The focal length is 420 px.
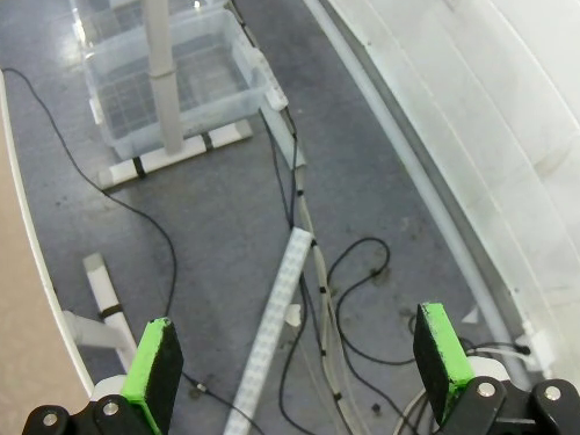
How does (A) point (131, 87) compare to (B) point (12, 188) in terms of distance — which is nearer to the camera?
(B) point (12, 188)

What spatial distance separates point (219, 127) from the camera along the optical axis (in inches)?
51.97

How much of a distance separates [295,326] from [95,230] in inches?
26.02

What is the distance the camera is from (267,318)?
1.171 meters

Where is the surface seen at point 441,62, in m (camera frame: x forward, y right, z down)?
(1.128, 0.439, -0.458)

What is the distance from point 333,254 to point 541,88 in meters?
0.754

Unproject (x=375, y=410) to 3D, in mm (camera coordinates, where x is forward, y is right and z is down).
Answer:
(1140, 244, 568)

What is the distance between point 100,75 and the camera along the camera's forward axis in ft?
4.277

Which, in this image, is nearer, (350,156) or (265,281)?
(265,281)

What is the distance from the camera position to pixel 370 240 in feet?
4.270

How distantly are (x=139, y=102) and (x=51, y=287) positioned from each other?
1.155 metres

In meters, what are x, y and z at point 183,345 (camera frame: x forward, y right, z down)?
(1.128, -0.301, 0.357)

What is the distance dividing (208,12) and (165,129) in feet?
1.692

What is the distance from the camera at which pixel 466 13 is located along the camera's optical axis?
0.955 m

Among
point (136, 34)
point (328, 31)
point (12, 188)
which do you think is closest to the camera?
point (12, 188)

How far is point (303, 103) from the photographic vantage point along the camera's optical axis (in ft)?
4.658

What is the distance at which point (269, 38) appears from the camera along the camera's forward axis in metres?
1.494

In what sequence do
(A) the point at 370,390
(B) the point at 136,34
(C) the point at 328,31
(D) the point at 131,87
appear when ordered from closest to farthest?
(A) the point at 370,390 → (B) the point at 136,34 → (D) the point at 131,87 → (C) the point at 328,31

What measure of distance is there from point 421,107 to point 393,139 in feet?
0.540

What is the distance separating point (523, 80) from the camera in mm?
885

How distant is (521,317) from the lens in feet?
3.884

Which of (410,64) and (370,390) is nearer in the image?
(370,390)

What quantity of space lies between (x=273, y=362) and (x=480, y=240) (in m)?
0.753
